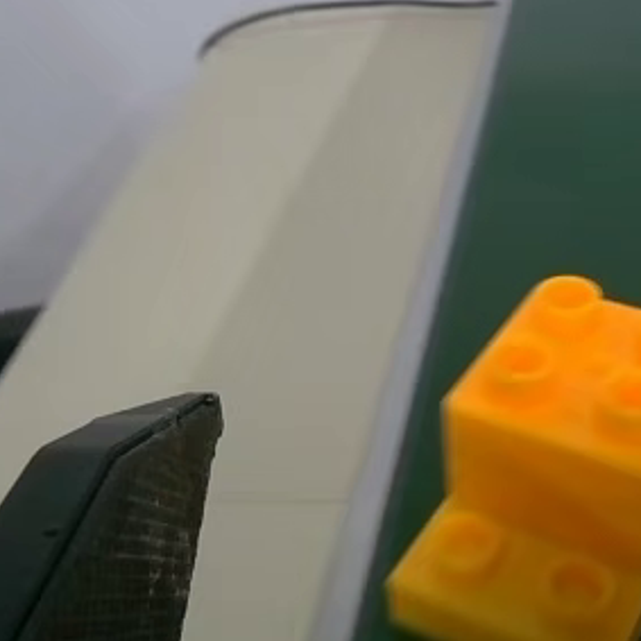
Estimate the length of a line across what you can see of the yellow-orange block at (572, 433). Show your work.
True span: about 3.4 cm
Edges: (537, 530), (619, 304)
Span in pixels = sqrt((619 - 537)^2 + (530 - 304)^2) = 240 px
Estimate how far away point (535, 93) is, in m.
0.246
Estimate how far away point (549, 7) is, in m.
0.300
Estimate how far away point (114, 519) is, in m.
0.072
